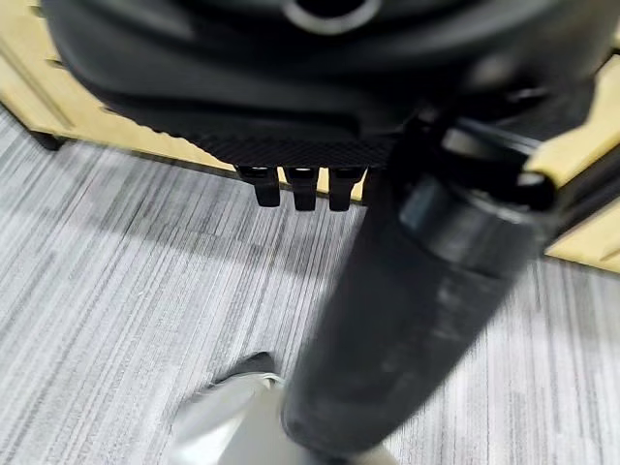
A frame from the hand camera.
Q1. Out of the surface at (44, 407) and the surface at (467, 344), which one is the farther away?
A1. the surface at (44, 407)

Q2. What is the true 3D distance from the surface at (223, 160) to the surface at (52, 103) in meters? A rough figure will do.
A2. 0.75 meters

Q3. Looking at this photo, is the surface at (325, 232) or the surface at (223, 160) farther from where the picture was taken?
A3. the surface at (325, 232)

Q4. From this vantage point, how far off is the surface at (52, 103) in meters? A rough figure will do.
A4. 0.57 meters

